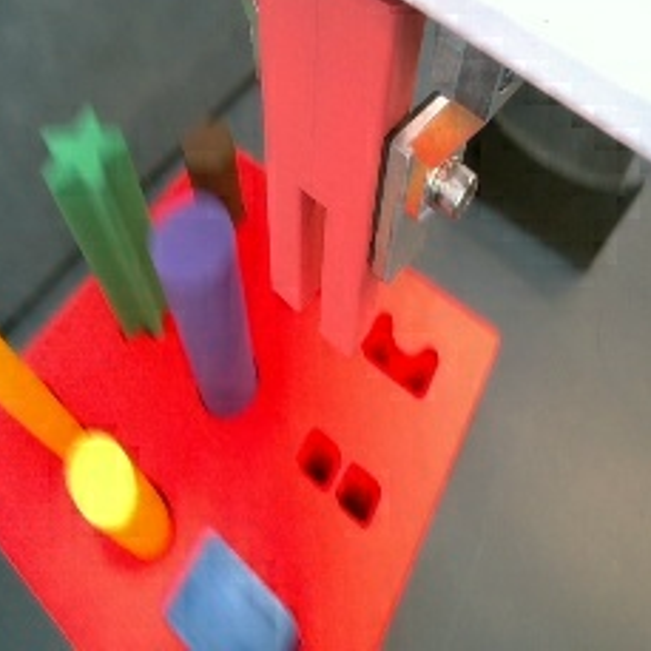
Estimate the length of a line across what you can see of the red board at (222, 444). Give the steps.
True span ≈ 23.5 cm
Edges: (45, 327), (410, 569)
Span in pixels = sqrt((410 - 45)^2 + (569 - 327)^2) = 438 px
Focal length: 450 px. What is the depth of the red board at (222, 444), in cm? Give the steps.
Distance from the camera = focal length * true span / span in pixels = 450 * 23.5 / 438 = 24.1 cm
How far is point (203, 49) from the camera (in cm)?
40.8
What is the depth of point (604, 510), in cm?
27.8
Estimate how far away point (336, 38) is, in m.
0.105
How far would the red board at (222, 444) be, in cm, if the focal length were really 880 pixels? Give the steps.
Distance from the camera = focal length * true span / span in pixels = 880 * 23.5 / 438 = 47.2 cm
